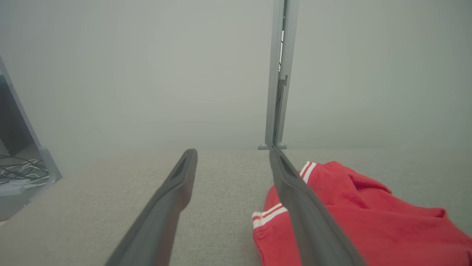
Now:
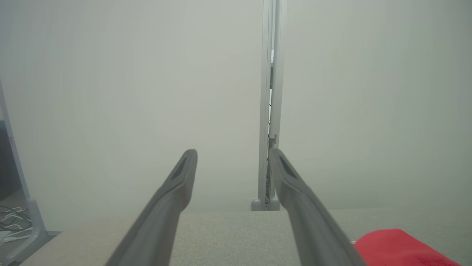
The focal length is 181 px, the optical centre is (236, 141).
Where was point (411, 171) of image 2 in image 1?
[424, 118]
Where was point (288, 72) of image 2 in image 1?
[304, 0]
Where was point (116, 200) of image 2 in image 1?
[125, 146]
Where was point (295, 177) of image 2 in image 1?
on the gripper
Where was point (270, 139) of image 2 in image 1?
[280, 81]
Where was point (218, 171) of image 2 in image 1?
[224, 116]
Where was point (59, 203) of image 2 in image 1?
[71, 150]
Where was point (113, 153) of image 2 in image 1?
[117, 97]
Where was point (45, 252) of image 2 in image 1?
[61, 183]
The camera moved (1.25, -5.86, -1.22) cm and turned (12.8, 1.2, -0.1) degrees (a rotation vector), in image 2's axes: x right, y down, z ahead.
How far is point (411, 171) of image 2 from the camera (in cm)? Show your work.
In image 1: (424, 118)
Lens distortion: too large to triangulate
Depth ≈ 71.1 cm
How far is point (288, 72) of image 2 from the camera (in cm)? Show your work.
In image 1: (304, 0)
Lens distortion: too large to triangulate
Depth ≈ 62.5 cm
